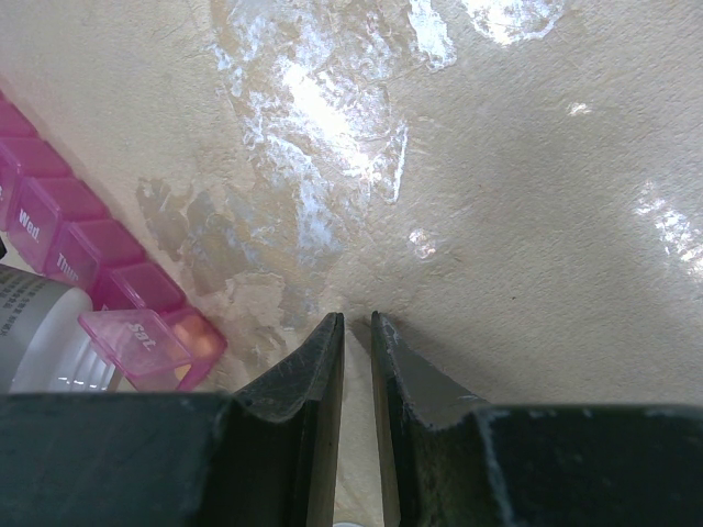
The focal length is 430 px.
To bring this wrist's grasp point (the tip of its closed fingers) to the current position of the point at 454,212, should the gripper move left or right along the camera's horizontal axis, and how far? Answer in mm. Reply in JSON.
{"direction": "right", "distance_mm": 30}

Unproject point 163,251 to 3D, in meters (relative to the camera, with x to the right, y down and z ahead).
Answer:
(-0.087, -0.008, 0.190)

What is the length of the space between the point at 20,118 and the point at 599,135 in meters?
0.25

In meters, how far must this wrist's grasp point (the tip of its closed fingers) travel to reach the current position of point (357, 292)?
0.01

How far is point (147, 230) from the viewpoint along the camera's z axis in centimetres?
19.1

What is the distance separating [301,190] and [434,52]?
0.204 feet

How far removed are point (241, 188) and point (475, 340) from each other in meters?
0.10

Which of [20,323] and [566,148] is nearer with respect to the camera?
[566,148]

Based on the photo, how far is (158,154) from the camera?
17.8 cm

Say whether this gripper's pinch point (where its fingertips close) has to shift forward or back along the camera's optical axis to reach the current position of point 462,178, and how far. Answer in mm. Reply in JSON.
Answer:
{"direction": "back", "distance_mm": 20}

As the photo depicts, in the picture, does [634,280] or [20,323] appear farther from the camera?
[20,323]

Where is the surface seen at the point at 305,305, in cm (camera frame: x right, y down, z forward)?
(-2.1, 1.3, 16.4)

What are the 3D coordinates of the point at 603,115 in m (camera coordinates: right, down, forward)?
(0.063, -0.040, 0.111)

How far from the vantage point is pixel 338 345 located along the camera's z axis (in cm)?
12.4

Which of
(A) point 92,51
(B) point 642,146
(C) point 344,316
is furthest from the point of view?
(A) point 92,51

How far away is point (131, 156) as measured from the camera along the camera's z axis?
185 mm

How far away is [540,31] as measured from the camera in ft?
0.37

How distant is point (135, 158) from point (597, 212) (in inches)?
6.98

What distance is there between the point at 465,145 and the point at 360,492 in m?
0.14

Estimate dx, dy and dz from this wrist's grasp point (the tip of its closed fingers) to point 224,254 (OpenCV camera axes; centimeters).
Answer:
(-5.4, -2.4, 2.6)

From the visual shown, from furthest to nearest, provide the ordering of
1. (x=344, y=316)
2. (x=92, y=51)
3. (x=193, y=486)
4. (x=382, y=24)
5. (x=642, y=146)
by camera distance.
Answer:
(x=92, y=51) → (x=344, y=316) → (x=382, y=24) → (x=642, y=146) → (x=193, y=486)

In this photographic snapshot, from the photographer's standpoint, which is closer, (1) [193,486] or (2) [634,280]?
(1) [193,486]

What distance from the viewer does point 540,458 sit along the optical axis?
3.1 cm

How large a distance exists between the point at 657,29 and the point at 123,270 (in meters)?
0.19

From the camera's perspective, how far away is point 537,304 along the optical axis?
0.13 m

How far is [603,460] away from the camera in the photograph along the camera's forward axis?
3.1 centimetres

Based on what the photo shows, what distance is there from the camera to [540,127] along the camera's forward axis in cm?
11.8
